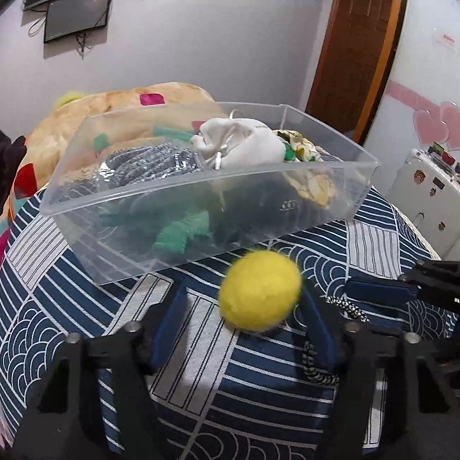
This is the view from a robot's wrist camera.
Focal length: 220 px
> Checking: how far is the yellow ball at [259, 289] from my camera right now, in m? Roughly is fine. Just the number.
0.10
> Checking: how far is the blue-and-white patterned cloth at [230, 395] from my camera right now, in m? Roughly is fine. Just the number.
0.09
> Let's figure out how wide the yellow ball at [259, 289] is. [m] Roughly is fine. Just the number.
0.04
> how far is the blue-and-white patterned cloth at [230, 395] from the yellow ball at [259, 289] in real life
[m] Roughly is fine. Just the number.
0.06
